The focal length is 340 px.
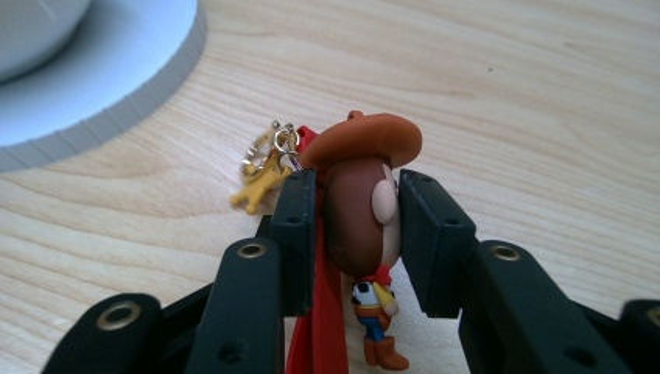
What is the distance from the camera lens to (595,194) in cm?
14.4

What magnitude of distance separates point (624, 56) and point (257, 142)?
0.206m

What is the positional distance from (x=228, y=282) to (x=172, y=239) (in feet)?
0.269

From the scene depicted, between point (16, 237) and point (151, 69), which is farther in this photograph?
point (151, 69)

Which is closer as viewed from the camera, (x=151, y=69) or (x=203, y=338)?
(x=203, y=338)

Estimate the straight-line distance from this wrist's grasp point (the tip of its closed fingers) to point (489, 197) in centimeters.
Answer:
6.6

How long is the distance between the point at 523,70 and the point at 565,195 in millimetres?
76

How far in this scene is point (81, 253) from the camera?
128 millimetres

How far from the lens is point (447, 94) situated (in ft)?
0.561

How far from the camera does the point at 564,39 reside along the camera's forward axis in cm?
19.3

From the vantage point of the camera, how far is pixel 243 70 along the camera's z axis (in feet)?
0.580

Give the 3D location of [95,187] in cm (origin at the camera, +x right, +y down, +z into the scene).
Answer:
(-9.9, 0.0, 14.2)

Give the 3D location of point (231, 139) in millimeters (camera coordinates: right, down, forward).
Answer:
(-45, -22, 155)

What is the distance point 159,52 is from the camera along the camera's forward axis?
0.163 m

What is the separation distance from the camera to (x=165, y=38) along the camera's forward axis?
16.9 centimetres

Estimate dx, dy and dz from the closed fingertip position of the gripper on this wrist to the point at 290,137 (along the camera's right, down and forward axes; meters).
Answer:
(-0.025, -0.026, 0.026)

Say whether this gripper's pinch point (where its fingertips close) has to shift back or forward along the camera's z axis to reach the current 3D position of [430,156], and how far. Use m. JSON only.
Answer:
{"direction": "forward", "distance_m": 0.040}

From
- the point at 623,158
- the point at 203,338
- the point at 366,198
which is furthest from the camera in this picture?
the point at 623,158

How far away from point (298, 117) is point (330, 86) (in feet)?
0.085

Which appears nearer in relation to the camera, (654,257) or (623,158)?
(654,257)

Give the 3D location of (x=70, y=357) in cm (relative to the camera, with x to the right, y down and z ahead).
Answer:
(-3.7, 2.5, 4.9)

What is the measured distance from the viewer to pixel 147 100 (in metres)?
0.157

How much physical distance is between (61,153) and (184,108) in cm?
5.5

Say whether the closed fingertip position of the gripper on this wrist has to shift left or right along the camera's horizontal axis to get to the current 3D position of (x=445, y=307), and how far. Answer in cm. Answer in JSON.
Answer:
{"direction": "right", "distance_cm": 1.8}

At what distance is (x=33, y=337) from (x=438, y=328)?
0.138 meters

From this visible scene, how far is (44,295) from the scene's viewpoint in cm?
12.0

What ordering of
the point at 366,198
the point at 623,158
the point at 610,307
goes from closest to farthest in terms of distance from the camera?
the point at 366,198 → the point at 610,307 → the point at 623,158
